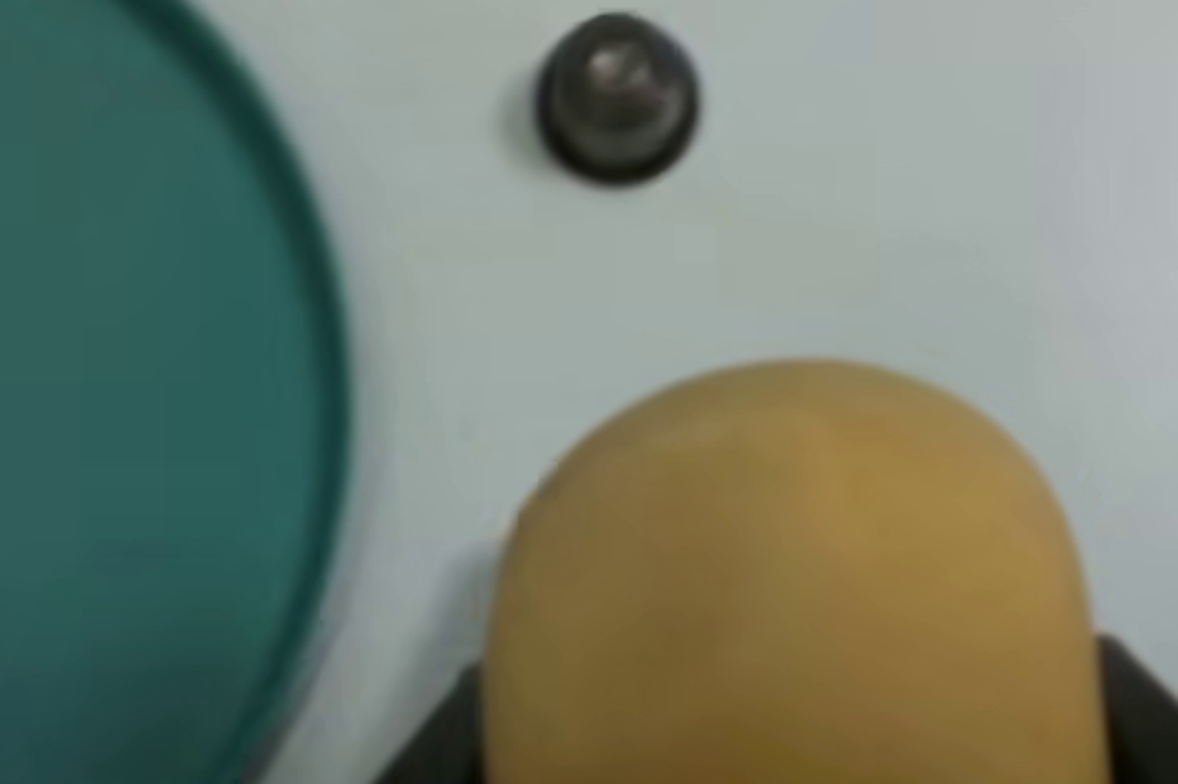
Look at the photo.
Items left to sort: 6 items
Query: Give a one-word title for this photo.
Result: Closeup
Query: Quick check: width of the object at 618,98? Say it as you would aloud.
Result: four centimetres
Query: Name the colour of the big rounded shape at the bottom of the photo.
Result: Yellowish brown
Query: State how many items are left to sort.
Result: There are 6 items left to sort.
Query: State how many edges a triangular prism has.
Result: A triangular prism has nine edges.
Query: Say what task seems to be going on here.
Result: The gripper may be reaching towards the small dark metallic object, though the task isn't clear from this view.
